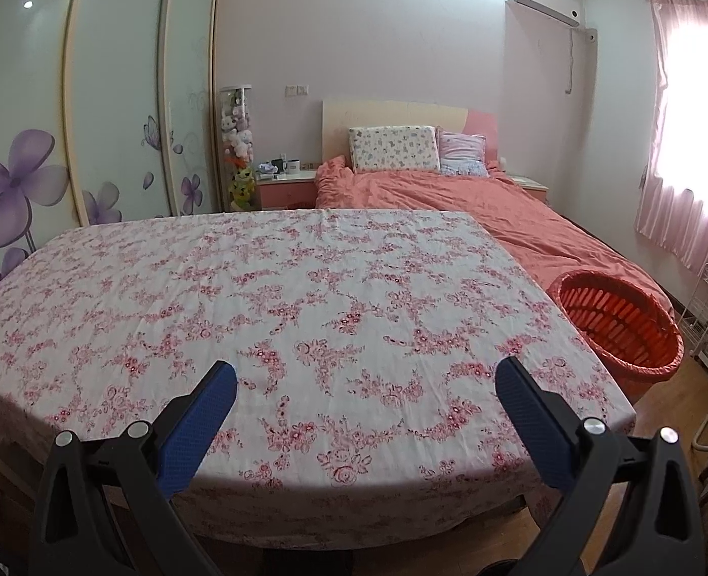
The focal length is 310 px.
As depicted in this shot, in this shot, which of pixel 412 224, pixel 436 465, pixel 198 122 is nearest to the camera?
pixel 436 465

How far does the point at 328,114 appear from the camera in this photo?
209.5 centimetres

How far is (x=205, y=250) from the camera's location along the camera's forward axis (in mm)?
501

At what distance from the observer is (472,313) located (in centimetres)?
36.4

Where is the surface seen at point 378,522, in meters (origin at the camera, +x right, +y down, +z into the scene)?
(0.021, 0.224, 0.236)

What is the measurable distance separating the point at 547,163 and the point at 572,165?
1.237 feet

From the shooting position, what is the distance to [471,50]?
75.68 inches

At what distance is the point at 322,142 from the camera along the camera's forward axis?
2.268m

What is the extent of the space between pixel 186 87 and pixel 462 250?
2.033 m

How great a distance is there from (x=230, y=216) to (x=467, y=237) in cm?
50.3

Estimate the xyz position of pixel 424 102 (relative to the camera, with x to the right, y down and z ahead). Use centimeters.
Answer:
(56.5, -150.5, 216.8)

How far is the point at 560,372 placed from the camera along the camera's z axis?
274mm

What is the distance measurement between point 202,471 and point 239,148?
2320 mm

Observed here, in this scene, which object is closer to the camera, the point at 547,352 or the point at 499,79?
the point at 547,352

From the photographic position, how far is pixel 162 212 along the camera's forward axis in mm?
1488

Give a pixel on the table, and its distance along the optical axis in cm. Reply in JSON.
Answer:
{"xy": [278, 297], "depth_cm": 38.8}

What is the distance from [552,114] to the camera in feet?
7.353

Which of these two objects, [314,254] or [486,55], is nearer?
[314,254]
